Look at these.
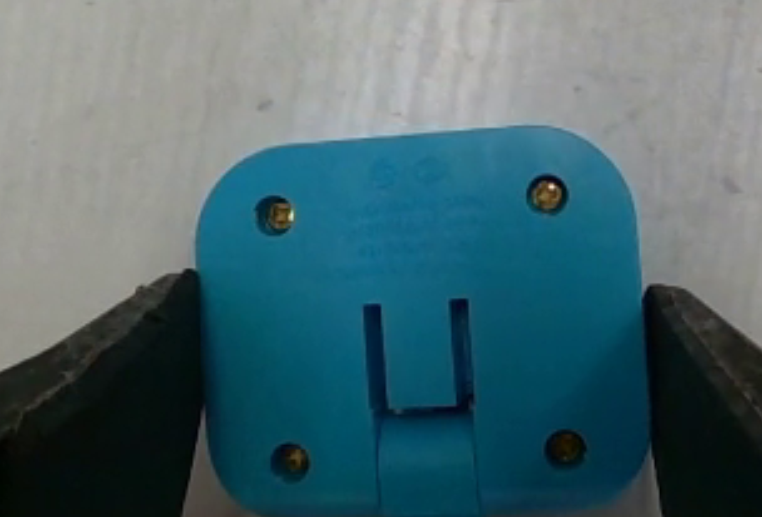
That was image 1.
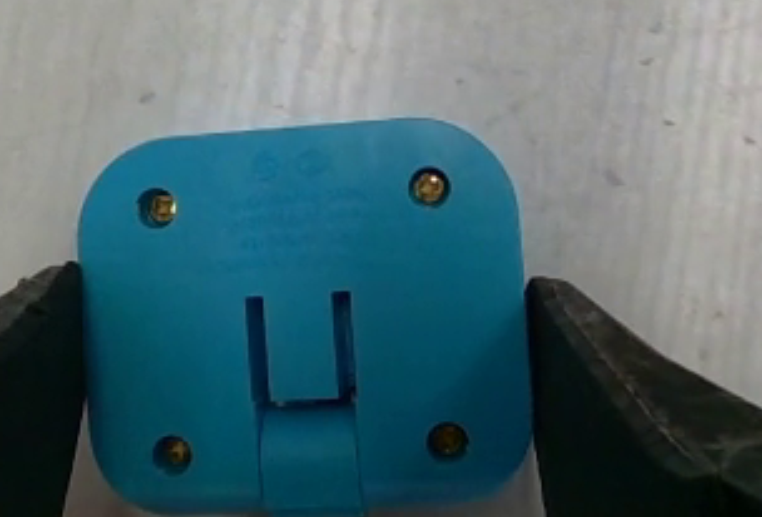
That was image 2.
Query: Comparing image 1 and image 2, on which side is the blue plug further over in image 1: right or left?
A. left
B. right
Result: B.
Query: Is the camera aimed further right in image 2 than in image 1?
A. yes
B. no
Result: A.
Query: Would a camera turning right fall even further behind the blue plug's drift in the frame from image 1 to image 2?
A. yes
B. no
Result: A.
